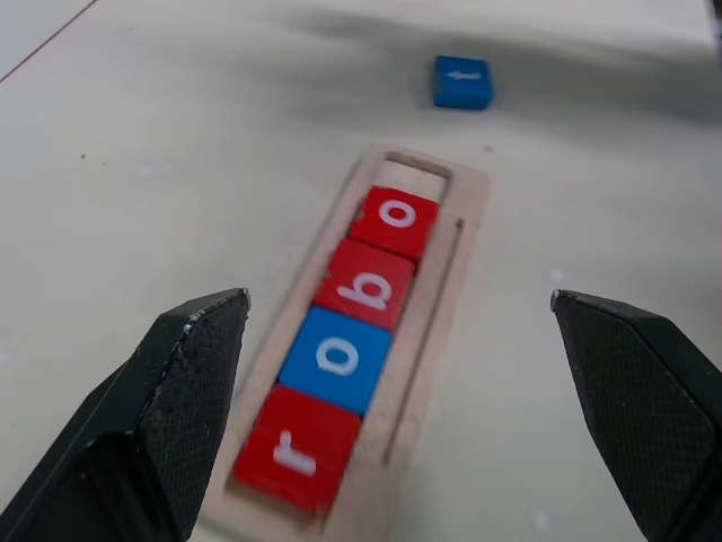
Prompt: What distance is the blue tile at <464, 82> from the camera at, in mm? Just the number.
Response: 231

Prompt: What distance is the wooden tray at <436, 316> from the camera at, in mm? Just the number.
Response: 168

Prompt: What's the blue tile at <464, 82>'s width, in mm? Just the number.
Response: 32

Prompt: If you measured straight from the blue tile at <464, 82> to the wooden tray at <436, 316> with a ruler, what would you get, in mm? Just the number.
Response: 134

